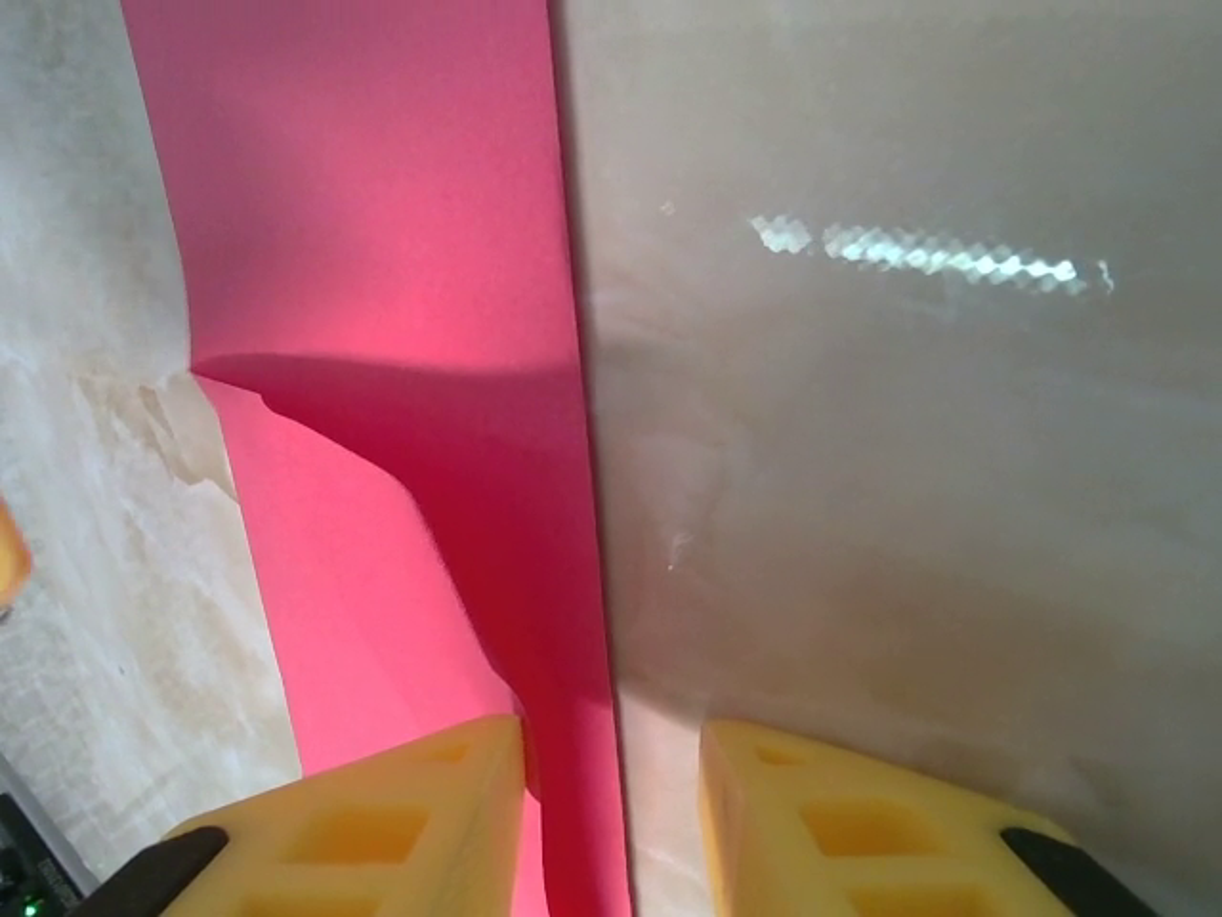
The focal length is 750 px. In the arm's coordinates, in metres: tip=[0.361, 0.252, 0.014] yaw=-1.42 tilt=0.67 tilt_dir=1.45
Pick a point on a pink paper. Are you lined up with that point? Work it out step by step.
Pink paper: pixel (358, 151)
Going straight down, the gripper lands at: (642, 728)
Error right in the image ≈ -0.044 m
Error up in the image ≈ 0.072 m
Image right, in the arm's axes = (cos(yaw), sin(yaw)) = (cos(-1.42), sin(-1.42)) = (0.150, -0.989)
Image up, in the arm's axes = (-sin(yaw), cos(yaw)) = (0.989, 0.150)
Move = error right · image right + error up · image up = -0.044 · (0.150, -0.989) + 0.072 · (0.989, 0.150) = (0.065, 0.054) m
Target = tip + move = (0.361, 0.252) + (0.065, 0.054) = (0.426, 0.306) m
Length of the move = √(0.065² + 0.054²) = 0.085 m
Lined up (within 0.02 m)? 0.085 ≥ 0.02, so no
